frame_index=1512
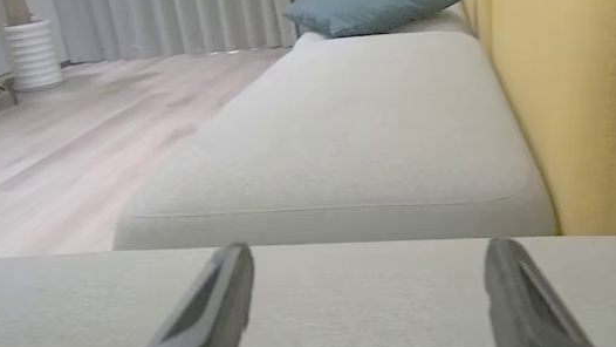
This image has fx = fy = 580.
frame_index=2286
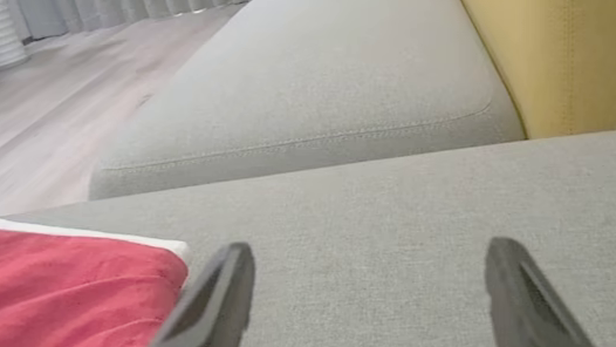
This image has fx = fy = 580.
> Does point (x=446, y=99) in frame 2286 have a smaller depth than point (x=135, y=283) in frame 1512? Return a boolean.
False
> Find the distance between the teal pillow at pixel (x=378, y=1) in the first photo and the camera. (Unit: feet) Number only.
5.7
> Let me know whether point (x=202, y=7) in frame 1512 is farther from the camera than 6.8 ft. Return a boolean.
True
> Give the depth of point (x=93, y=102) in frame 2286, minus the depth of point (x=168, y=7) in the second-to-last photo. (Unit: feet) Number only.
-5.3
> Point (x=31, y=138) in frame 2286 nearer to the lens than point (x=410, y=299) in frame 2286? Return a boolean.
False
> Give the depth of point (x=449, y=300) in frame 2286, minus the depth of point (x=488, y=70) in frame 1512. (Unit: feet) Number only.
-2.9
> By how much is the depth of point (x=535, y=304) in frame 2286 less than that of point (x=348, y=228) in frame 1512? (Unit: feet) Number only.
1.9
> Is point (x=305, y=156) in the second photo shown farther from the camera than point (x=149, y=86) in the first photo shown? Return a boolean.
False
